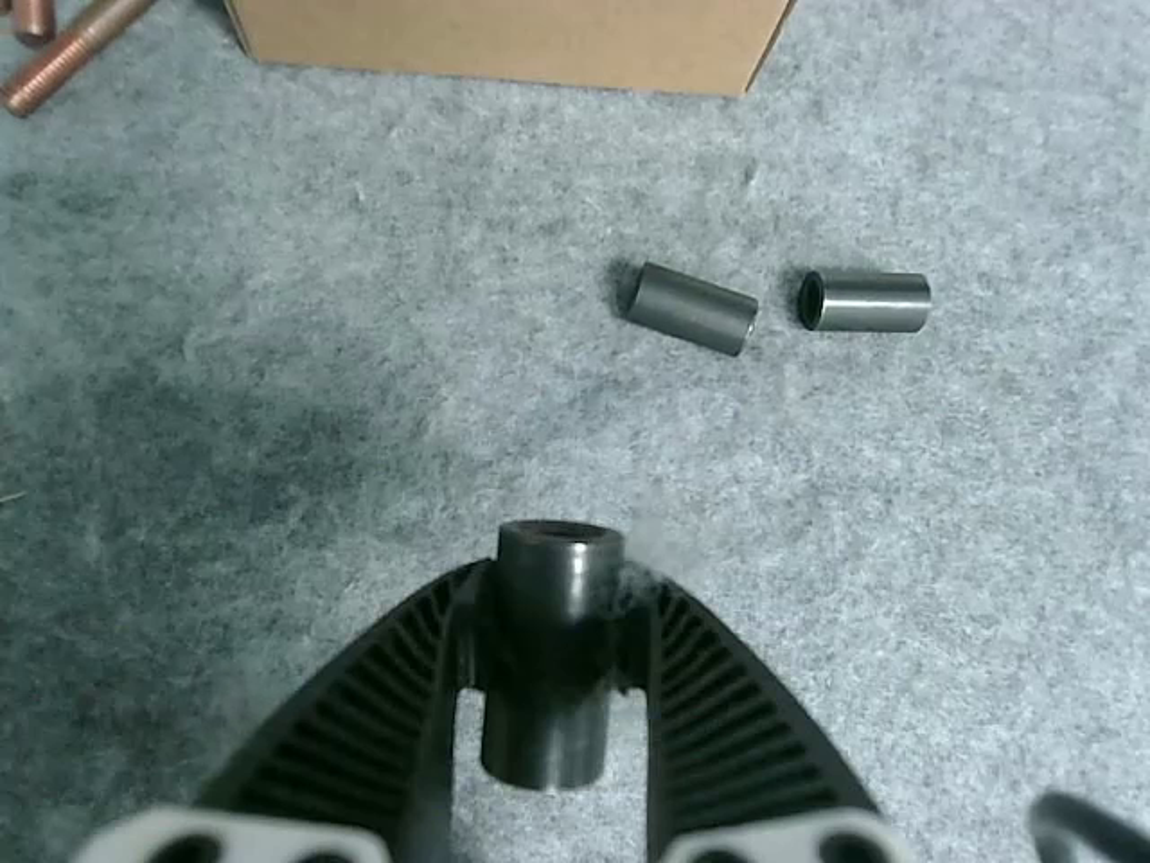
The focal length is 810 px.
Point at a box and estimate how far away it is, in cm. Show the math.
Position in the image: (680, 45)
Edge pixels: (247, 47), (769, 47)
Apparent size = 769 - 247 = 522 px
Actual size ≈ 15.1 cm
Depth = focal length * actual size / apparent size = 810 * 15.1 / 522 = 23.4 cm
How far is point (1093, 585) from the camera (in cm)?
24.2
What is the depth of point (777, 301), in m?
0.247
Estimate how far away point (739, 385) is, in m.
0.237
